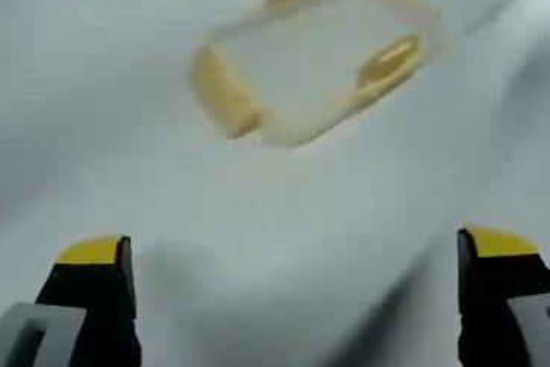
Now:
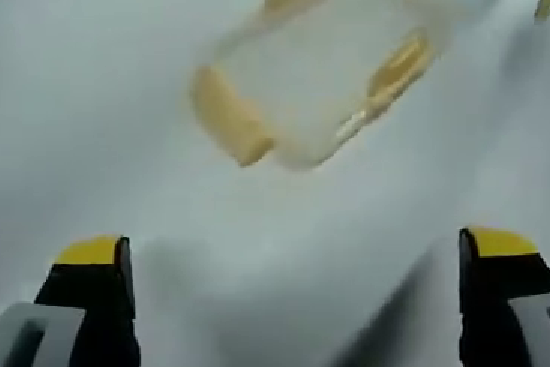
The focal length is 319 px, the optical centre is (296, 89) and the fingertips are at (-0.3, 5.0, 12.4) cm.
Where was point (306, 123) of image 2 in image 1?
[295, 105]
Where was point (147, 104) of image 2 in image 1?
[148, 77]
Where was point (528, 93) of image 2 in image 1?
[522, 104]
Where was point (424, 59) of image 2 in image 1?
[413, 61]
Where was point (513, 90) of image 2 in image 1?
[506, 100]
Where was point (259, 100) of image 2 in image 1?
[253, 80]
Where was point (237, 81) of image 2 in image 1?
[235, 63]
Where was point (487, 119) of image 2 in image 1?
[480, 124]
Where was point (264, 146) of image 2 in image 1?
[254, 120]
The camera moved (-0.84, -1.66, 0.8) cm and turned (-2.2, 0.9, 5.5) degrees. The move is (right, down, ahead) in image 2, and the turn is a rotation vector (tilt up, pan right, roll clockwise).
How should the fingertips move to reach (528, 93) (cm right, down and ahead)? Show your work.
Match in image 1: (522, 104)
Lens distortion: too large to triangulate
Estimated depth ≈ 20.9 cm
Right of the camera ≈ 18.9 cm
Down from the camera ≈ 0.3 cm
From the fingertips = (right, down, depth) − fingertips = (18.9, 0.3, 20.9) − (-0.3, 5.0, 12.4) = (19.2, -4.7, 8.5) cm
Between the fingers? no
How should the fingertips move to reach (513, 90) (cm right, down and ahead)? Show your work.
Match in image 1: (506, 100)
Lens distortion: too large to triangulate
Estimated depth ≈ 21.0 cm
Right of the camera ≈ 17.2 cm
Down from the camera ≈ 0.1 cm
From the fingertips = (right, down, depth) − fingertips = (17.2, 0.1, 21.0) − (-0.3, 5.0, 12.4) = (17.5, -4.9, 8.6) cm
Between the fingers? no
